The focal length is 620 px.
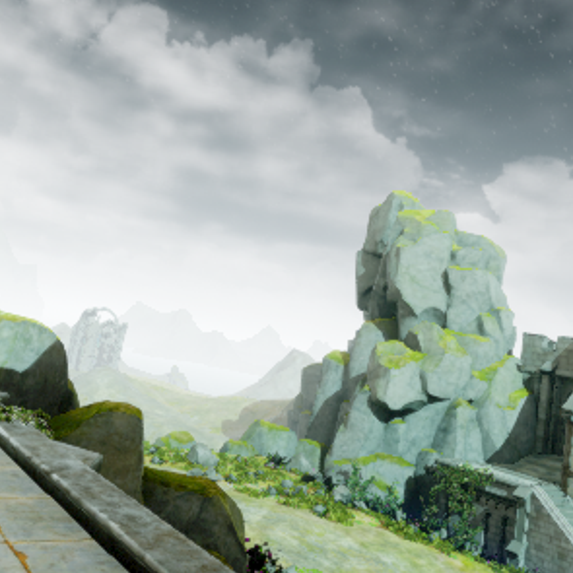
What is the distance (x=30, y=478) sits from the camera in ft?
24.7

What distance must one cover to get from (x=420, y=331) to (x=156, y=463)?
57.6ft

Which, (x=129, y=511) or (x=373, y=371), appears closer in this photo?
(x=129, y=511)

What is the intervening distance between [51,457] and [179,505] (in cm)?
729

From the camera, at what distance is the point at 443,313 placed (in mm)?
40834

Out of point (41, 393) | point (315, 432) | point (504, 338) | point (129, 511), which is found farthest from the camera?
point (315, 432)

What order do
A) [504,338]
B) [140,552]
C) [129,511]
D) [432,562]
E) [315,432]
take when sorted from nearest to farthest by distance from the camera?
[140,552] → [129,511] → [432,562] → [504,338] → [315,432]

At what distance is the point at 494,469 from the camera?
34.5 metres

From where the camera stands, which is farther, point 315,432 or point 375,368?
point 315,432

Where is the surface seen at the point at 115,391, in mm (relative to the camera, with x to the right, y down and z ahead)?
(-21249, 12995, 76580)

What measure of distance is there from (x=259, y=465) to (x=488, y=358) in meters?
15.5

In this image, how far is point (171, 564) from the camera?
5.03 meters

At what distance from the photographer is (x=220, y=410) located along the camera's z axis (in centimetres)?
7915

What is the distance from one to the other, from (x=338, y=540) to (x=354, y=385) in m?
17.6

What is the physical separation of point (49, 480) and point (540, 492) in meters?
28.1

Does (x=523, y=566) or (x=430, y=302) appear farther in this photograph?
(x=430, y=302)

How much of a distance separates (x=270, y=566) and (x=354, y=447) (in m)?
19.1

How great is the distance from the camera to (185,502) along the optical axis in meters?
14.6

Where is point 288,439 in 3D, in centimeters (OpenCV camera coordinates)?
(2, 948, 3896)

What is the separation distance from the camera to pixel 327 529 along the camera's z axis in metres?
26.6

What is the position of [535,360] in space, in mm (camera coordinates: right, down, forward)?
(15119, 4517, 39123)

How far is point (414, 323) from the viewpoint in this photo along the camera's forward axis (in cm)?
4100

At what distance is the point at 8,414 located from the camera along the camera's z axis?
376 inches
